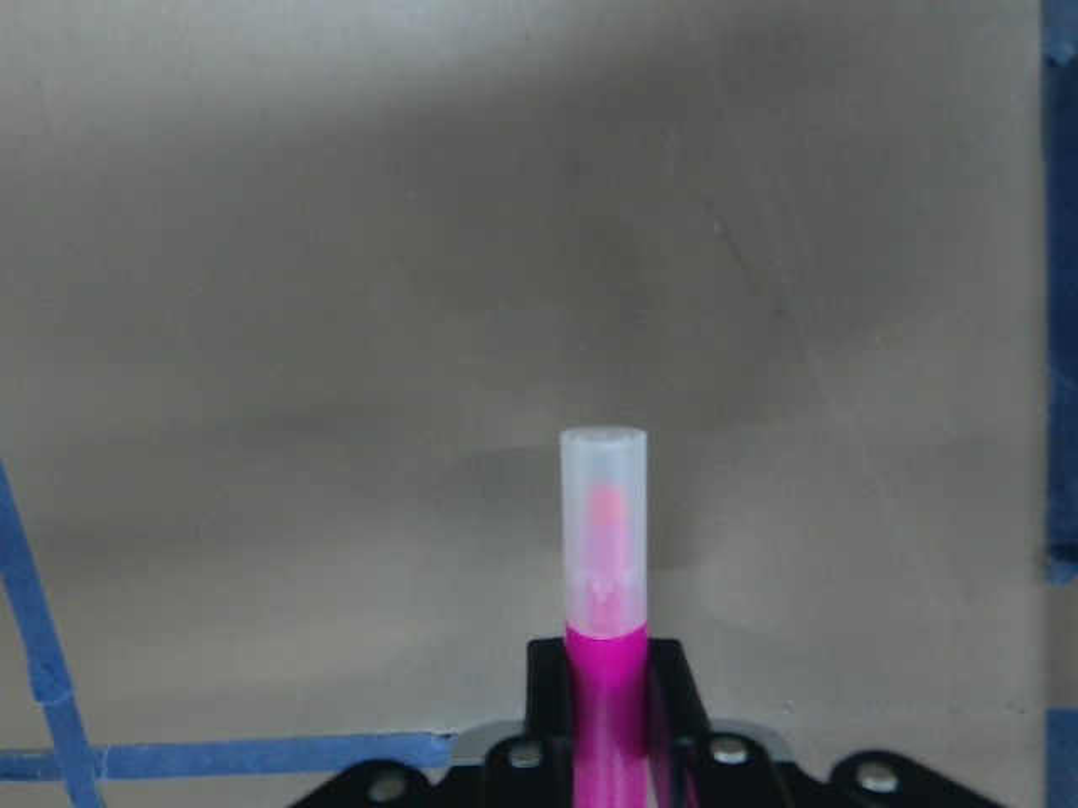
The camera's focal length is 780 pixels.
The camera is 6.3 inches above the tabletop.
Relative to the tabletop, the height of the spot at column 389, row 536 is 0.0 inches.
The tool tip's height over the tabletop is 0.7 inches.
